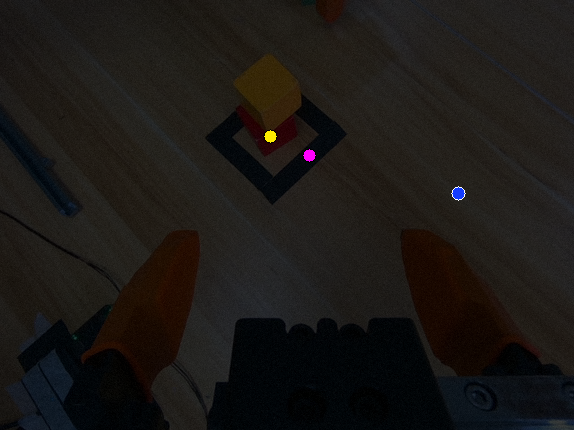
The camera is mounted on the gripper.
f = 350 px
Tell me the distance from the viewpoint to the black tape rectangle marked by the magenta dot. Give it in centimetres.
34.8 cm

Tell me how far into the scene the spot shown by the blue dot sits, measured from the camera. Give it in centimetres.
32.6 cm

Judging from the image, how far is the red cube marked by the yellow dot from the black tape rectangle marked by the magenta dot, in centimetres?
4.8 cm

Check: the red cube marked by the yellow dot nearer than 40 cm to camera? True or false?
true

